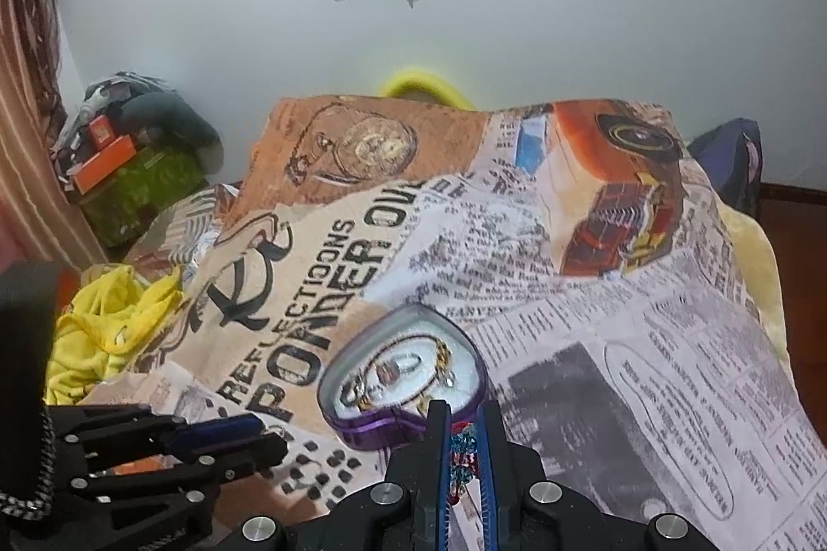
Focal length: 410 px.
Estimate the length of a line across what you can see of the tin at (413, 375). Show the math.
Physical size: about 9.5 cm
Opposite edges: (336, 433), (467, 336)
Apparent size = sqrt((467 - 336)^2 + (433 - 336)^2) = 163 px
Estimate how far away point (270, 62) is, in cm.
119.0
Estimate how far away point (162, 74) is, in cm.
116.8
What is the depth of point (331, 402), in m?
0.228
